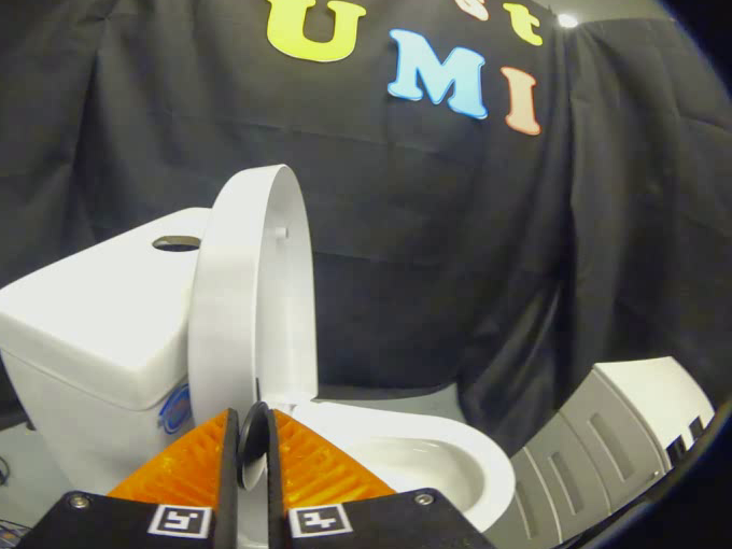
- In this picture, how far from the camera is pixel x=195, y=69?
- About 76.3 cm.
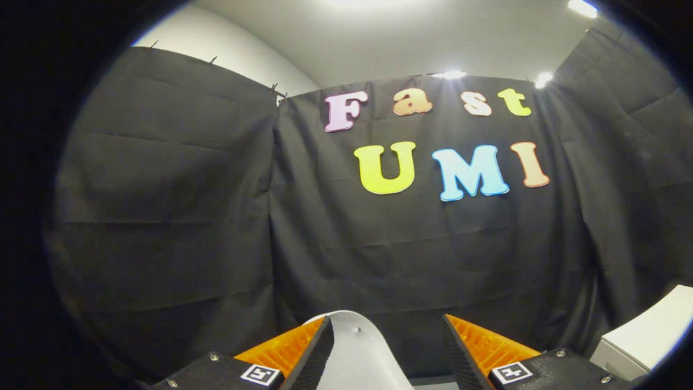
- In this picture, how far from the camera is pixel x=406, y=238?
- About 101.4 cm.
